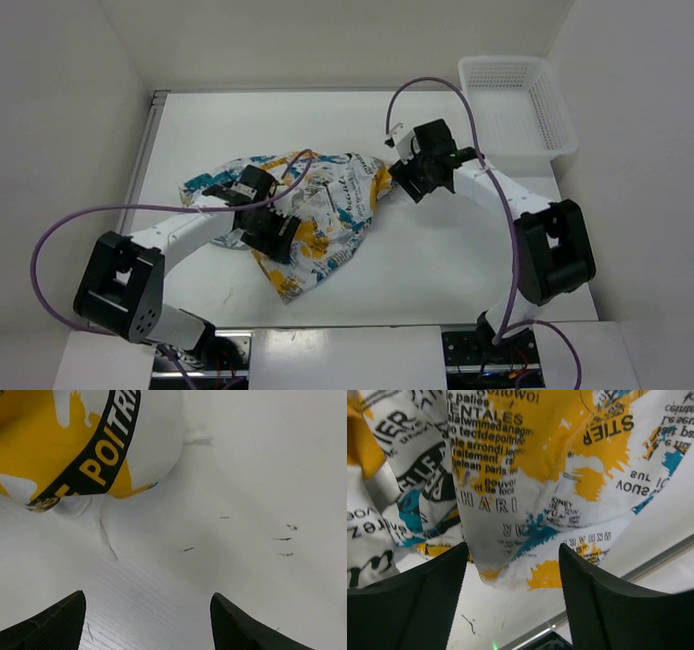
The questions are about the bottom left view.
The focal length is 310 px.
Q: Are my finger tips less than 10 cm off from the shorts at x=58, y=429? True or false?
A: True.
